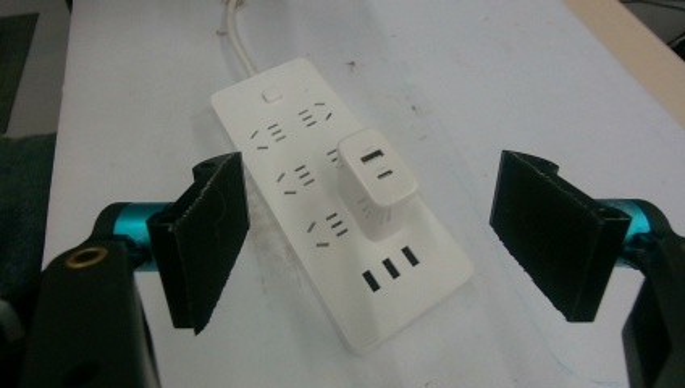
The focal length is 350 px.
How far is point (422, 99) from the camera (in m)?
0.307
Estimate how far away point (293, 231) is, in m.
0.217
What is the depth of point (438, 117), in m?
0.298
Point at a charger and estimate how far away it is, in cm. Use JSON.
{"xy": [377, 183], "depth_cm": 19.5}
